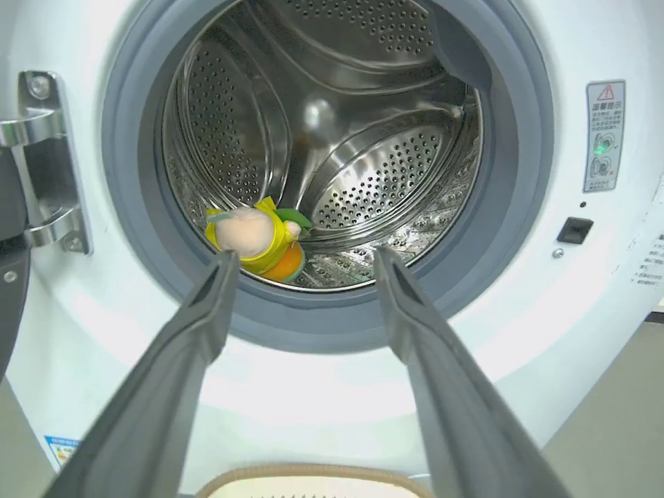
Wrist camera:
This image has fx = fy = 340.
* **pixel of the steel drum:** (358, 138)
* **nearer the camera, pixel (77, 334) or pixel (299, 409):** Pixel (77, 334)
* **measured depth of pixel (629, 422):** 714 mm
